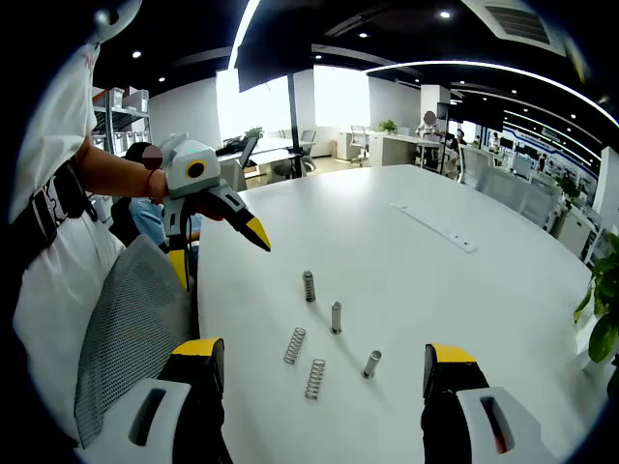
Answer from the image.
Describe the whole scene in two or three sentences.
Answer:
A wide-angle view shows a white table in a bright open-plan office, with small metal springs and pins on it. Gripper jaws with yellow tips come in from the bottom edge, and a person on the left holds another gripper over the table. Desks, chairs, plants and a few people are in the background.
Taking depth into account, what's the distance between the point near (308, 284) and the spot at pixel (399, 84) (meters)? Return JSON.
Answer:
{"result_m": 6.406}
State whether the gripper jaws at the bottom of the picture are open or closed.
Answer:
Open, spread apart
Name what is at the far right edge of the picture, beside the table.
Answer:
It is a plant with green leaves.
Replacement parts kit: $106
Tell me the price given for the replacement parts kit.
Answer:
$106
